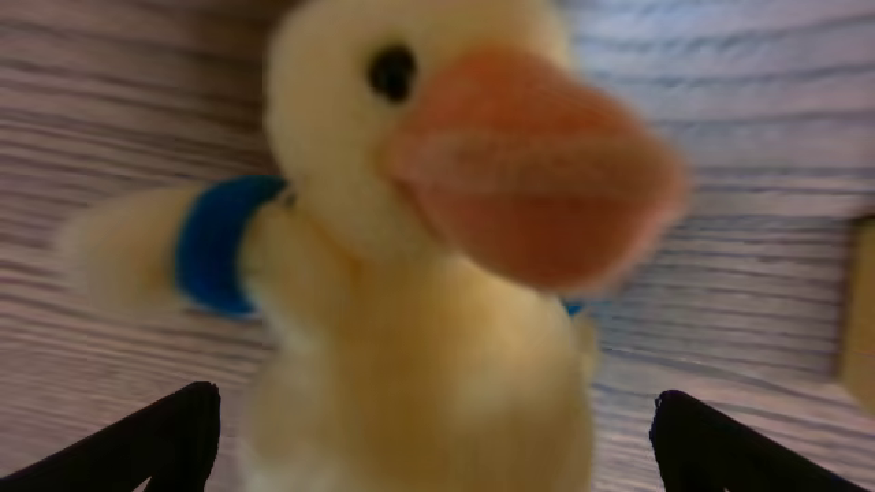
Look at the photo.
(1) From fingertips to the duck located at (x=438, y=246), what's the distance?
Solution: 45 millimetres.
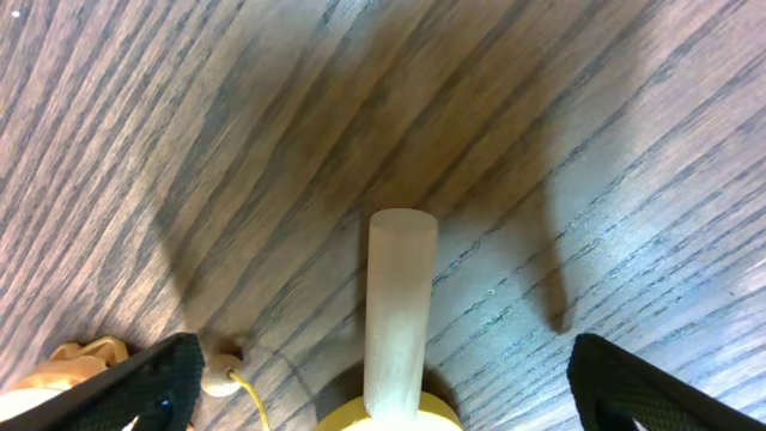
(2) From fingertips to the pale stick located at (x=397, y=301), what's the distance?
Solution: 18 millimetres.
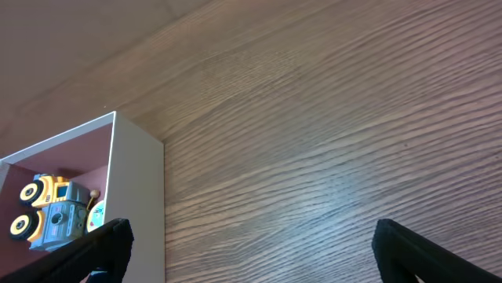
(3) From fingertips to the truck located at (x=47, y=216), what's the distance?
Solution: 336 millimetres.
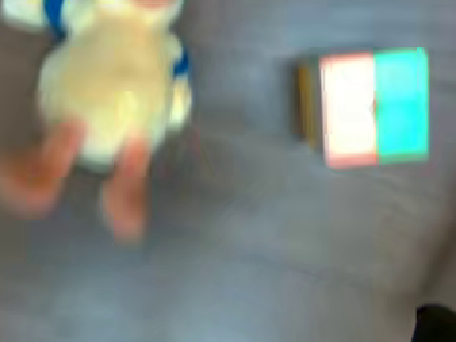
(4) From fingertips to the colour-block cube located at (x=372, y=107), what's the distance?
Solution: 159 millimetres.
